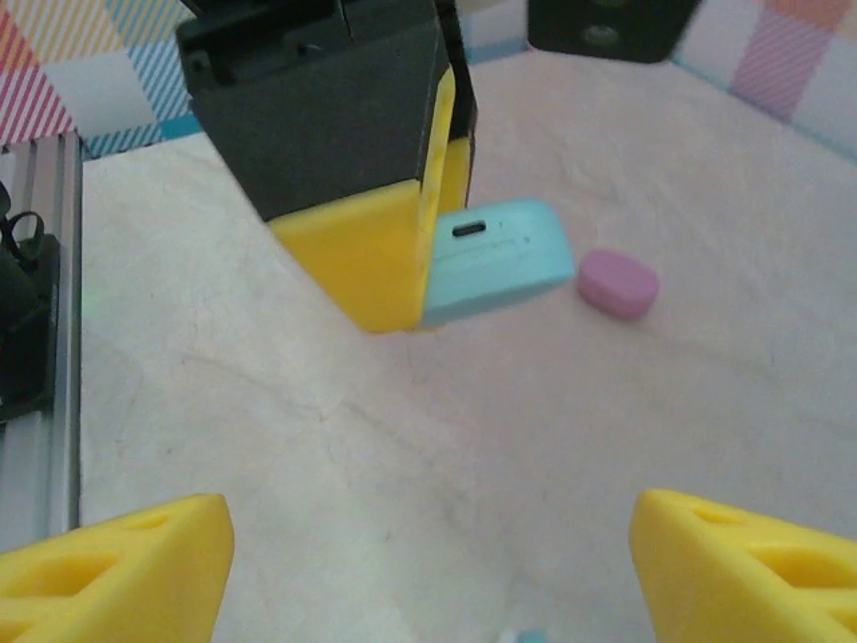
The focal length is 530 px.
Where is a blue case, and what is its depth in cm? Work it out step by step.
Position in the image: (498, 261)
Endpoints: (473, 208), (501, 306)
Span in pixels = sqrt((501 - 473)^2 + (306 - 208)^2) = 102 px
Actual span: about 2.6 cm
Depth = focal length * actual span / span in pixels = 530 * 2.6 / 102 = 13.5 cm
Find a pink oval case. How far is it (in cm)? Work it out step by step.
Position in the image: (617, 284)
Endpoints: (601, 312), (629, 257)
Span in pixels = sqrt((629 - 601)^2 + (312 - 257)^2) = 62 px
Actual span: about 4.7 cm
Depth = focal length * actual span / span in pixels = 530 * 4.7 / 62 = 40.2 cm
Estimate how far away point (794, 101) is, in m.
0.564
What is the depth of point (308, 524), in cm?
29.9
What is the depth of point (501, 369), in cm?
36.3
